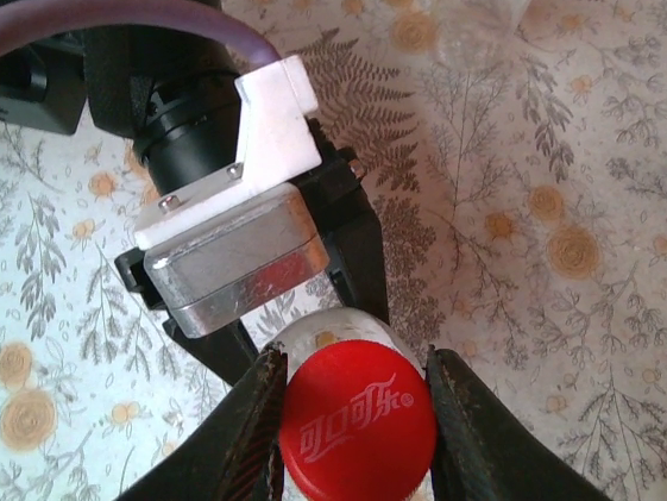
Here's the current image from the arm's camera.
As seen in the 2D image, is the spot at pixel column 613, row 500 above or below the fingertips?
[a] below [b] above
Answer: [a]
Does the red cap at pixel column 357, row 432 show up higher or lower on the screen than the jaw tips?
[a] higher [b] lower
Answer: [b]
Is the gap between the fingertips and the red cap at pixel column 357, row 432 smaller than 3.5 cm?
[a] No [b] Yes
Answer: [b]
